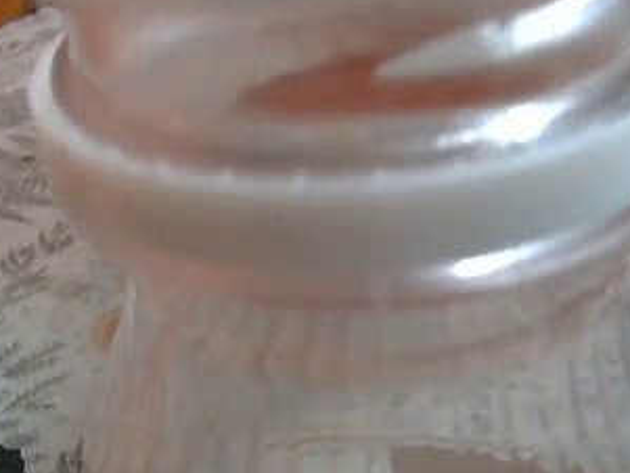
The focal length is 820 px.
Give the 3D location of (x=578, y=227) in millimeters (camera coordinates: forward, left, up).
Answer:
(369, -121, 4)

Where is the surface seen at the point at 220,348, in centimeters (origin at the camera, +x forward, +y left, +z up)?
(31.4, 3.5, -4.2)

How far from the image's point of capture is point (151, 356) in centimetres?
31.4

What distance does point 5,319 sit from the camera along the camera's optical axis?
34.8 cm

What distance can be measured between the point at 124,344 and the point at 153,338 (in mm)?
12

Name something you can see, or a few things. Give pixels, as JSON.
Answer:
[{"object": "clear bottle", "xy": [392, 398]}]

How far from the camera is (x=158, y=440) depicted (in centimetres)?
27.6

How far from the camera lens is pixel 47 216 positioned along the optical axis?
0.419 metres

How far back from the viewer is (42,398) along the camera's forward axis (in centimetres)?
30.4

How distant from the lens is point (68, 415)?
0.970 ft

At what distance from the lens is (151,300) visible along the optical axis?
1.138ft

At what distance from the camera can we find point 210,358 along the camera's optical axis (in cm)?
31.0
